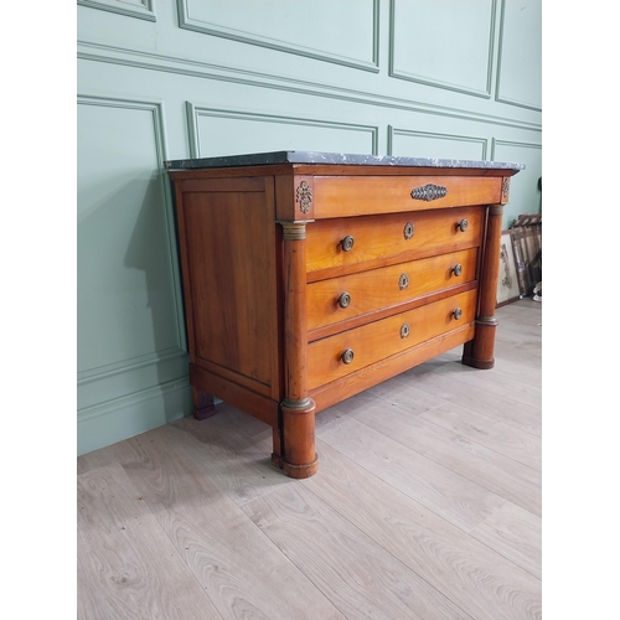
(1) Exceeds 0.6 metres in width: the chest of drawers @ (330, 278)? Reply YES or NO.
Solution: YES.
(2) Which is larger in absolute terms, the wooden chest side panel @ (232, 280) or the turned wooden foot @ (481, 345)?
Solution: wooden chest side panel
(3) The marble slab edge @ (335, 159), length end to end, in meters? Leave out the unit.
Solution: 1.04
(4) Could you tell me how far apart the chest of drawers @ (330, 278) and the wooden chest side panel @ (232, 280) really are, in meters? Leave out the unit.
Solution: 0.33
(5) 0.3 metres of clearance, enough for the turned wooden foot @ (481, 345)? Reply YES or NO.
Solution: YES.
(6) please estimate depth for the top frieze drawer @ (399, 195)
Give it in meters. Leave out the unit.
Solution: 2.30
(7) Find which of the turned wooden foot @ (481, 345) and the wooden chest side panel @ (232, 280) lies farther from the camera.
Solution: turned wooden foot
